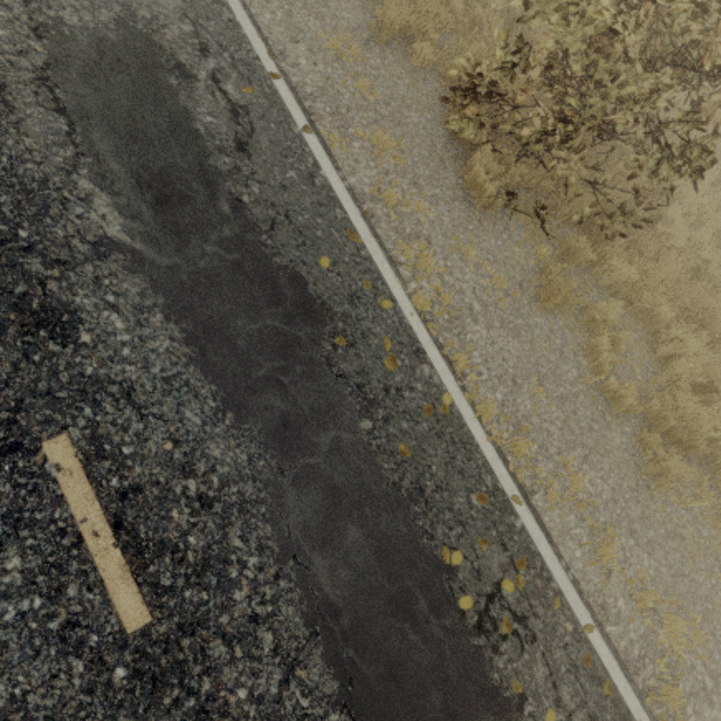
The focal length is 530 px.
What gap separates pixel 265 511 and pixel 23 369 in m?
2.15

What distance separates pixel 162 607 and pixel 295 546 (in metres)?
1.09

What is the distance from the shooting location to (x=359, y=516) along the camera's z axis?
4.68 meters

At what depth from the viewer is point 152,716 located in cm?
351

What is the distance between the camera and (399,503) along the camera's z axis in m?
4.91

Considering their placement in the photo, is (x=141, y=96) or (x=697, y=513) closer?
(x=141, y=96)

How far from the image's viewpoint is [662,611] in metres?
6.07

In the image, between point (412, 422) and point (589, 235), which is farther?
point (589, 235)

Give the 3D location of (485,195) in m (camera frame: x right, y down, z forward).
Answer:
(1.55, -2.05, 6.70)

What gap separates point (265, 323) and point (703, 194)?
28.6 feet

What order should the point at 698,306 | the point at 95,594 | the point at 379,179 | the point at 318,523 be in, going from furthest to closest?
1. the point at 698,306
2. the point at 379,179
3. the point at 318,523
4. the point at 95,594

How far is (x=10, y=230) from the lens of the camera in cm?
426

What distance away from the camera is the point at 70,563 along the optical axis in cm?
362

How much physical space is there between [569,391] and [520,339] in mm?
906

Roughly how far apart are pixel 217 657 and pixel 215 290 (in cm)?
303

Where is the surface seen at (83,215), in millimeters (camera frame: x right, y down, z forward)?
(-2415, -1254, 4569)

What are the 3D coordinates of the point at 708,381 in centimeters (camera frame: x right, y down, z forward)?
(516, 32, 799)

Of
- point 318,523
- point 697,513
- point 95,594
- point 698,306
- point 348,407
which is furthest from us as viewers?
point 698,306

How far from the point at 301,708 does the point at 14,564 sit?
231 centimetres

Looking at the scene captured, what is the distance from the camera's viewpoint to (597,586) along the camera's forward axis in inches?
228

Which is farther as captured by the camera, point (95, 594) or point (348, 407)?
point (348, 407)

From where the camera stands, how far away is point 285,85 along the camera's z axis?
6.31m

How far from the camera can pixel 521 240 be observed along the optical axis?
736 cm
